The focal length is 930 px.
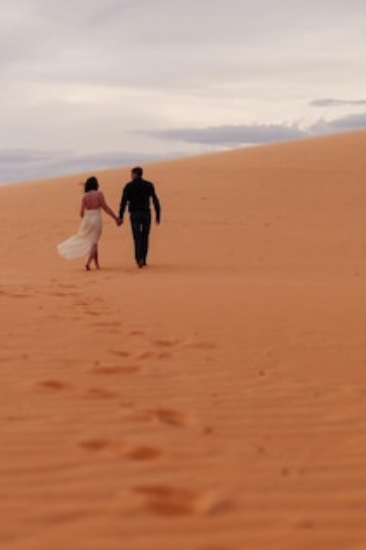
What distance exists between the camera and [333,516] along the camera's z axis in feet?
14.3

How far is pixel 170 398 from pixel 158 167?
24.0 meters

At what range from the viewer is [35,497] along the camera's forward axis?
436 centimetres

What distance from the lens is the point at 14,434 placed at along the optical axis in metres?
5.26

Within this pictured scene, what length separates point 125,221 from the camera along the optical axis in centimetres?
2523

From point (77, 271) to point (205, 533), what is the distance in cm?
1256

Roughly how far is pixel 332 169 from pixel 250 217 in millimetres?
5087

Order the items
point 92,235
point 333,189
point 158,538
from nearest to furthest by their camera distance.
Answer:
1. point 158,538
2. point 92,235
3. point 333,189

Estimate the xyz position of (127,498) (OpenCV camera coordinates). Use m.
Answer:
(-0.26, 1.01, 4.35)

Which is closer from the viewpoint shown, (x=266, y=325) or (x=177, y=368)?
(x=177, y=368)

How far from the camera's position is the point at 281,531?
4123 mm

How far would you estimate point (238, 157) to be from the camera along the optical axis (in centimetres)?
3004

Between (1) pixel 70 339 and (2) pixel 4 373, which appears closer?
(2) pixel 4 373

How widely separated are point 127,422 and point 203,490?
3.75 ft

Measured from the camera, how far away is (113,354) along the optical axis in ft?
25.0

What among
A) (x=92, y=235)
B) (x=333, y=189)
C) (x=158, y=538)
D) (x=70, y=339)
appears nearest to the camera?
(x=158, y=538)

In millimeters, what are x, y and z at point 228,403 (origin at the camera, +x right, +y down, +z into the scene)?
(288, 825, 6196)

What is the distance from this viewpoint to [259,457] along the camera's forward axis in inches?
201

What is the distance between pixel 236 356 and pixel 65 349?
1.41 m

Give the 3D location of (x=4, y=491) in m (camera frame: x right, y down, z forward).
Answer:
(-0.83, 1.00, 4.41)

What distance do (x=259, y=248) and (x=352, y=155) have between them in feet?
32.4

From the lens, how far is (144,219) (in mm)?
15625

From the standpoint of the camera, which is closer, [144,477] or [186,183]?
[144,477]
